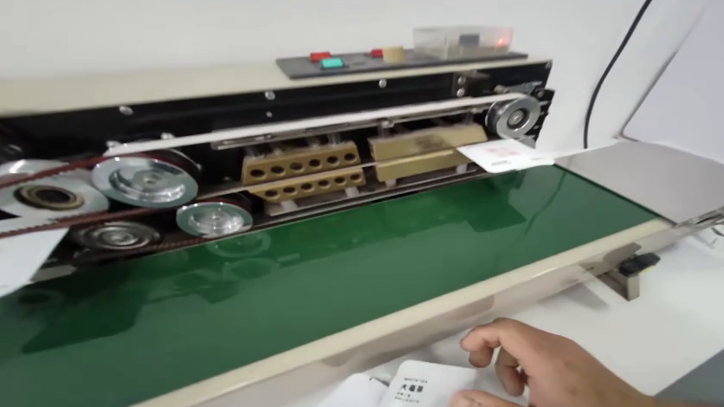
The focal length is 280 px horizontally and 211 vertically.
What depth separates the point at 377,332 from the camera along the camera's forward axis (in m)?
0.154

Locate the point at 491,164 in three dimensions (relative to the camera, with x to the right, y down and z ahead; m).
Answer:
(0.107, -0.044, 0.218)

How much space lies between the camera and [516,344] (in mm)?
145

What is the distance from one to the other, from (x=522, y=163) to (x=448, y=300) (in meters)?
0.157

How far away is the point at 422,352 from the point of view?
248mm

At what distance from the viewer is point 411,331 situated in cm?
15.9

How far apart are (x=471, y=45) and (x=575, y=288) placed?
1.245ft

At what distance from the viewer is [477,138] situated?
25.6 cm

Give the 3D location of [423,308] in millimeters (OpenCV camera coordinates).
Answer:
(38, 88, 162)

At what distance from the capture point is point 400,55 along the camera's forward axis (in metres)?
0.280

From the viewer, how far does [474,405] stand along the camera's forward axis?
0.133 m

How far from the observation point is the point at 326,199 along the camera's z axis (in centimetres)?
28.0

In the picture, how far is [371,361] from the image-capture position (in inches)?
7.87

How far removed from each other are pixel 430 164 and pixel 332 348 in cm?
21.6

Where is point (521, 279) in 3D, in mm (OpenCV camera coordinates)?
(108, 68, 164)
